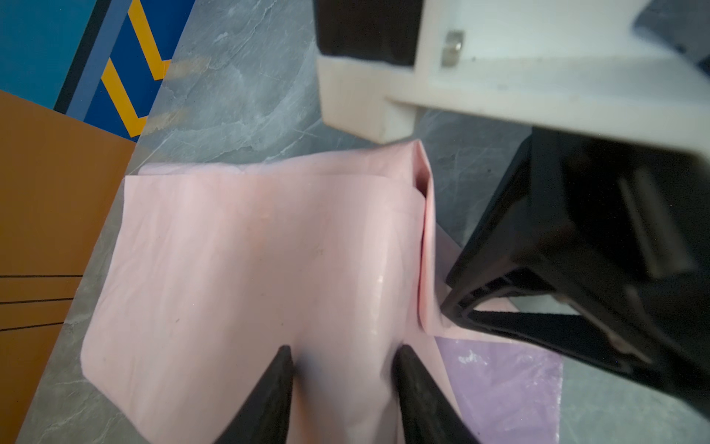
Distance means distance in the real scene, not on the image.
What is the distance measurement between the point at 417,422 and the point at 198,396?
10.1cm

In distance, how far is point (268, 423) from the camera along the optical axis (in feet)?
0.216

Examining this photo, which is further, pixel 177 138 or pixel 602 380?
pixel 177 138

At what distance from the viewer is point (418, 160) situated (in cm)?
9.0

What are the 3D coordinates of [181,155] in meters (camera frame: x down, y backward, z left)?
(-0.069, -0.294, 0.195)

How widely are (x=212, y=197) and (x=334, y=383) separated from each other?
0.357 ft

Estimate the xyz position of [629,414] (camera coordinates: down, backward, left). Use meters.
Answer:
(0.079, -0.107, -0.122)

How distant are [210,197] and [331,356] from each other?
104mm

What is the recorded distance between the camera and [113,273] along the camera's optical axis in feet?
0.563

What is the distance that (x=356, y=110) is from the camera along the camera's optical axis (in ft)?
0.228

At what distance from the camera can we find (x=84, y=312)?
33.5cm

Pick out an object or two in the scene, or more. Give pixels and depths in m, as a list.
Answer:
- paper (250, 250): 0.117 m

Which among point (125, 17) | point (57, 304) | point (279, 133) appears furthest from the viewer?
point (57, 304)

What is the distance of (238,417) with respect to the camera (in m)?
0.063

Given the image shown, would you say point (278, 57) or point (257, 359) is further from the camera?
point (278, 57)

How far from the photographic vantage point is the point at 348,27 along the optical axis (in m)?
0.061

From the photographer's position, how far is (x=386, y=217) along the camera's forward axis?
84mm

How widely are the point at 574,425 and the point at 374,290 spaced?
0.121 m
